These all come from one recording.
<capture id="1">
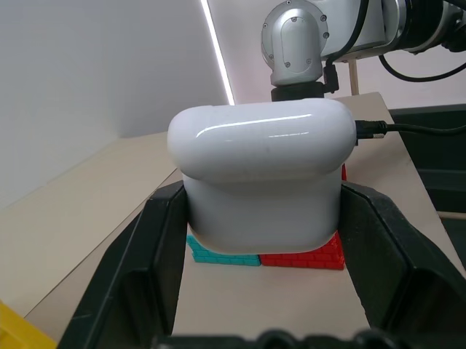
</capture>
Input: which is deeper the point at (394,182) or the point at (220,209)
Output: the point at (394,182)
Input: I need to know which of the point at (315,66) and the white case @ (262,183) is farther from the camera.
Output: the point at (315,66)
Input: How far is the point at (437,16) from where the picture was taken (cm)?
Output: 25.4 cm
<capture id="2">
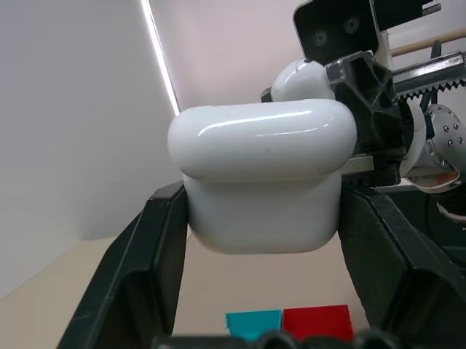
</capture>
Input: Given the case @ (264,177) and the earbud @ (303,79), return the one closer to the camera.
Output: the case
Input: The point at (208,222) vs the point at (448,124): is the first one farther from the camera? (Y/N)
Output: N
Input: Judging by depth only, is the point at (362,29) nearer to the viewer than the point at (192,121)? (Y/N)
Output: N
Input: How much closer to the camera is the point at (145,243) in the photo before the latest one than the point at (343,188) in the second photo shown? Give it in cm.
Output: 2.5 cm
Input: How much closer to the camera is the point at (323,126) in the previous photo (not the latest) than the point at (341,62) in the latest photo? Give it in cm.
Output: 2.6 cm
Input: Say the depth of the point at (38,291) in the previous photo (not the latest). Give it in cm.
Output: 31.3 cm
